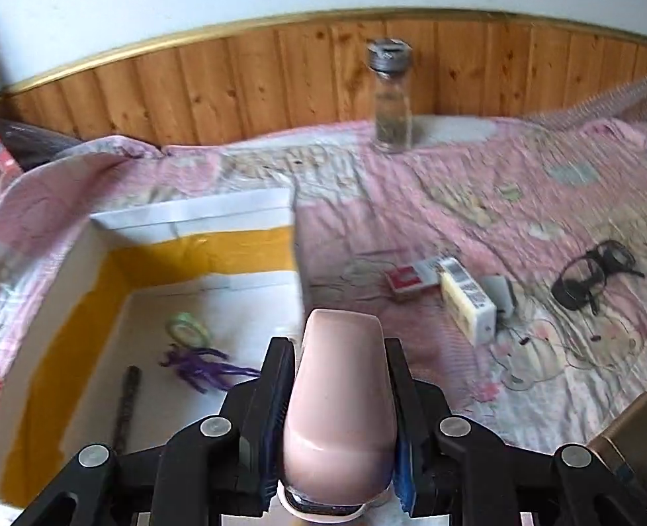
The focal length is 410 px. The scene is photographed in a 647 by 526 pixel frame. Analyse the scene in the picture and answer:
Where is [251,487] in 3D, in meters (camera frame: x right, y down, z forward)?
(-0.014, 0.043, 0.068)

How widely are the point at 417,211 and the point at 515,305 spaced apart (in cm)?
19.7

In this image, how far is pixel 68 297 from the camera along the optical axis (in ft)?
1.067

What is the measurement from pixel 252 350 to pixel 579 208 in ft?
1.590

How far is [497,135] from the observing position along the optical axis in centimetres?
67.7

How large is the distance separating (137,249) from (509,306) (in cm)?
39.1

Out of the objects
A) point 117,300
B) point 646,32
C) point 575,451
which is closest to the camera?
point 575,451

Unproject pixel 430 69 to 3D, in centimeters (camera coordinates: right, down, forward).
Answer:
(19.0, -34.4, 64.8)

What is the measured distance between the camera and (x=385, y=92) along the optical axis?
59.6cm

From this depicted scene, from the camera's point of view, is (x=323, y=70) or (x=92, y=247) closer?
(x=92, y=247)

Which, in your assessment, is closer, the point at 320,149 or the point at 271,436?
the point at 271,436

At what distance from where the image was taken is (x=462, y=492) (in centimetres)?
6.2

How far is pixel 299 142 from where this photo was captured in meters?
0.711

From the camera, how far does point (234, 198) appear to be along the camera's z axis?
375 millimetres

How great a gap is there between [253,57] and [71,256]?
0.478 m

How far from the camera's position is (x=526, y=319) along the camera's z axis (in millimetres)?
373

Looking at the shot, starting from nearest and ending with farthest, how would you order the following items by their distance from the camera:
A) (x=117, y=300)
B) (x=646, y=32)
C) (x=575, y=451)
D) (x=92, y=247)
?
1. (x=575, y=451)
2. (x=92, y=247)
3. (x=117, y=300)
4. (x=646, y=32)

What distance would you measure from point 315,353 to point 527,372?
0.312 meters

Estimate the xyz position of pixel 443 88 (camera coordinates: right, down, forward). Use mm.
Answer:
(219, -318, 671)

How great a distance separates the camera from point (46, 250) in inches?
21.70

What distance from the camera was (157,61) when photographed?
632mm

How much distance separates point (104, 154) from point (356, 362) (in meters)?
0.775

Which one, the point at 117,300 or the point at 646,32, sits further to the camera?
the point at 646,32
